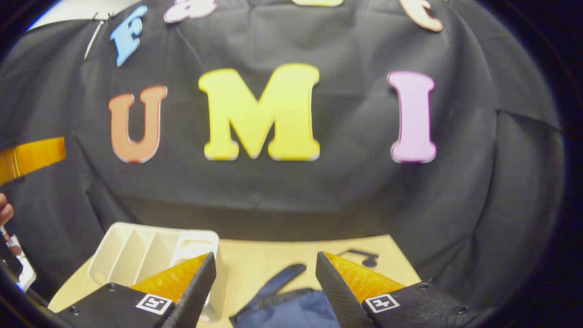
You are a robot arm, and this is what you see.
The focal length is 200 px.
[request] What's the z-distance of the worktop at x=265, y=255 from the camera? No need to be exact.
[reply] About 24 in
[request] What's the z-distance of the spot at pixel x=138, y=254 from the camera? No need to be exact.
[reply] About 15 in
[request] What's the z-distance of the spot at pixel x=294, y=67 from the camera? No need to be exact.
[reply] About 20 in
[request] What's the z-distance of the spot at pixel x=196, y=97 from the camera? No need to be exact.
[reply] About 21 in
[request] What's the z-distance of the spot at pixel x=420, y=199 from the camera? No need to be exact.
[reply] About 24 in
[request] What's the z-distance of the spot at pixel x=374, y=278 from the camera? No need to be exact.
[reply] About 4 in
